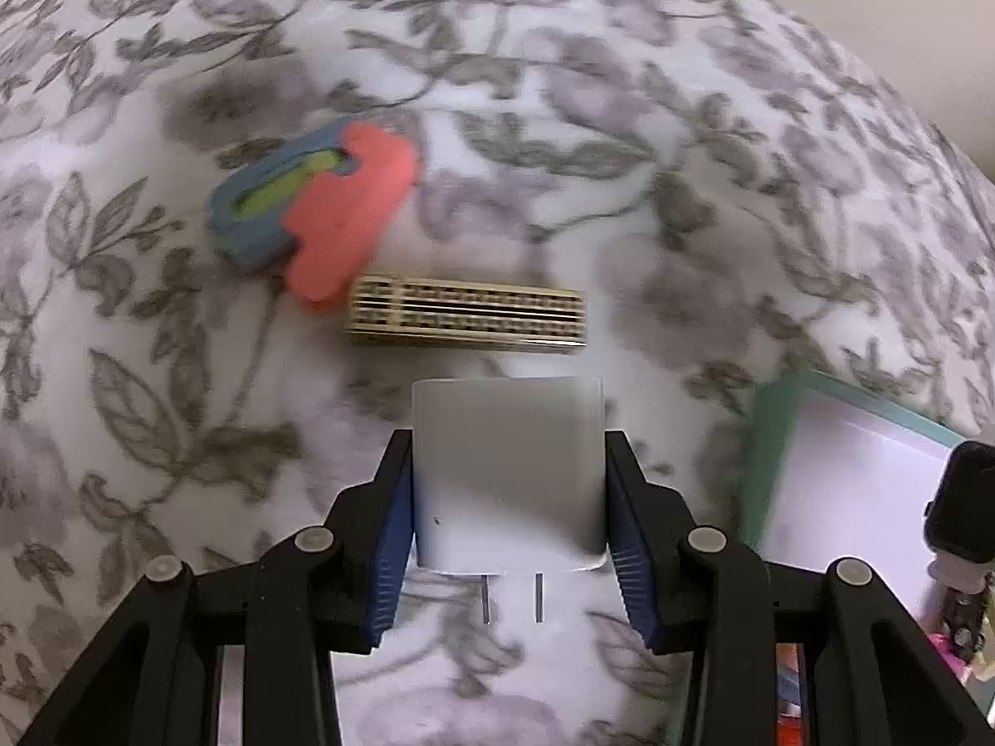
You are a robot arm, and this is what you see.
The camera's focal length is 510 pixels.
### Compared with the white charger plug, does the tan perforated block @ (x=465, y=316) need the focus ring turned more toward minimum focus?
No.

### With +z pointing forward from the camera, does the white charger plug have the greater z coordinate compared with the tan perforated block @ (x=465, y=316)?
No.

